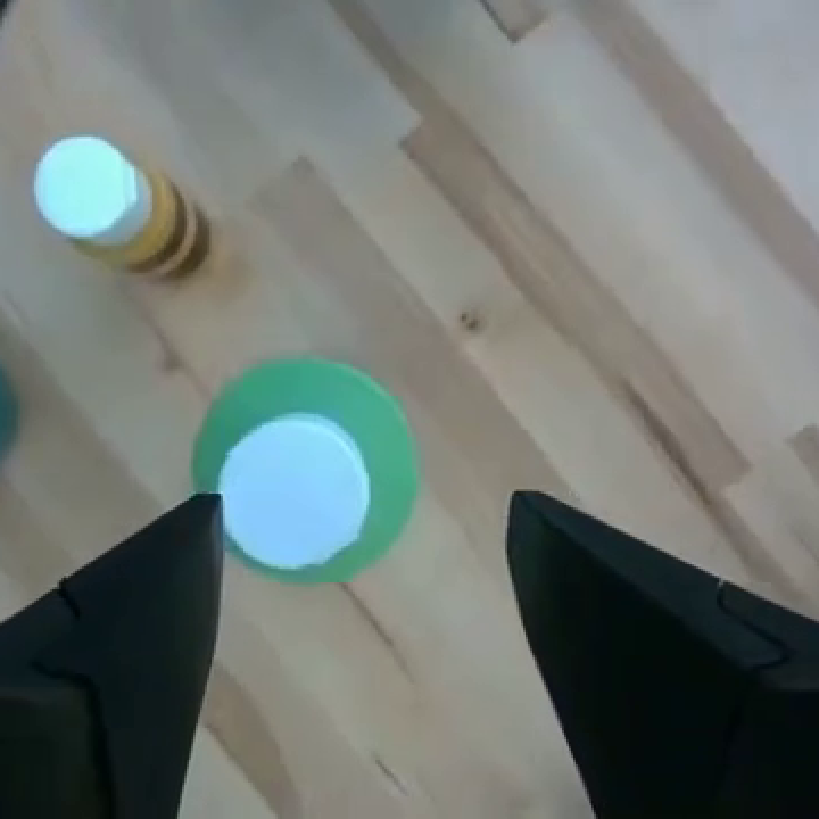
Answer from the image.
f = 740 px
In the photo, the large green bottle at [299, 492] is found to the left of the gripper.
